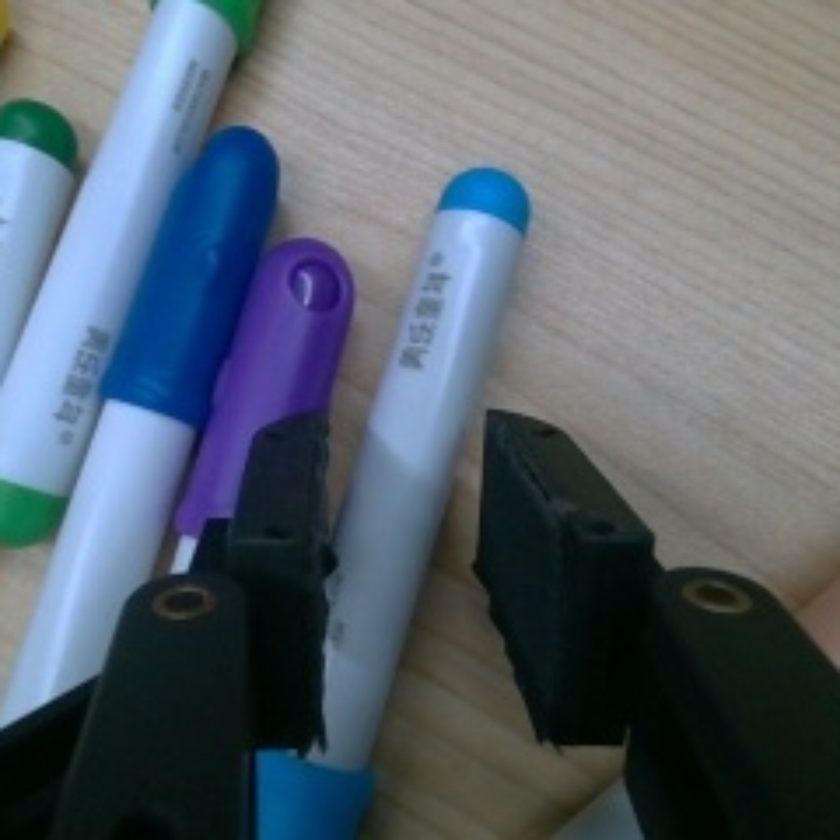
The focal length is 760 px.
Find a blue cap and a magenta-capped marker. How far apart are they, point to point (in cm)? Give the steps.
Blue cap: pixel (222, 201), depth: about 11.5 cm
Magenta-capped marker: pixel (274, 383), depth: about 10.9 cm
Offset in the image plane: about 2.9 cm
Depth offset = 11.5 - 10.9 = 0.6 cm
Distance = sqrt(offset in the image plane^2 + depth offset^2) = sqrt(2.9^2 + 0.6^2) = 3.0 cm
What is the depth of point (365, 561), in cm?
10.7
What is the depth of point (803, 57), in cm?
12.7
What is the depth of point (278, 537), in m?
0.069
